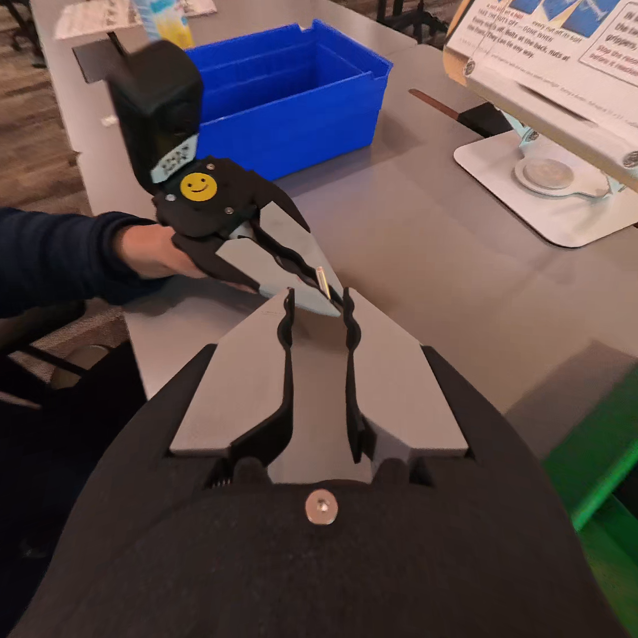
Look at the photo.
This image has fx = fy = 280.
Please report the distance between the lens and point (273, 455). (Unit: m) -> 0.075
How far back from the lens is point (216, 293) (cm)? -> 31.7
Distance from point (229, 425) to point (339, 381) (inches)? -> 8.0
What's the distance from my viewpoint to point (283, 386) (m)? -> 0.079
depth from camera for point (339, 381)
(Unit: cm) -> 26.4
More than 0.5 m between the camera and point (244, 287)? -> no
